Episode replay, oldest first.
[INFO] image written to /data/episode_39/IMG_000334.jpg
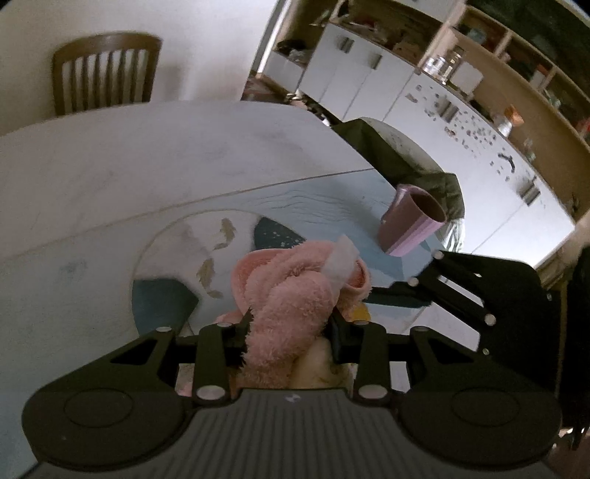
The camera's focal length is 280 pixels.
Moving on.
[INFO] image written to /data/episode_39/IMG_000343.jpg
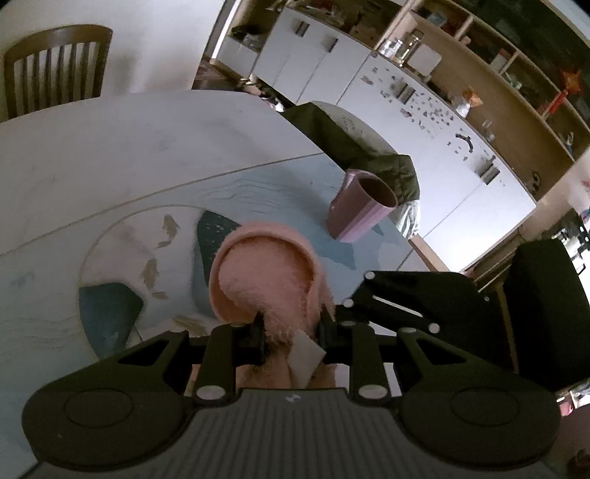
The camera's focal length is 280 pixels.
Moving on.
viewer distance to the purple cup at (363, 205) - 36.8 centimeters
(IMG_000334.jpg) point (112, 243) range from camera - 25.8 centimeters
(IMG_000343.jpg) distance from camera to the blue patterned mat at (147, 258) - 27.0 centimeters
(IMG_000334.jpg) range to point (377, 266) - 39.7 centimeters
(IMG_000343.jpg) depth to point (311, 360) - 10.3 centimeters
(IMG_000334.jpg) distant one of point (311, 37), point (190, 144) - Point (311, 37)
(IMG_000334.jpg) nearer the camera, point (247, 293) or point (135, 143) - Point (247, 293)
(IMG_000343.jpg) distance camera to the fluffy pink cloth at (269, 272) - 12.8 centimeters
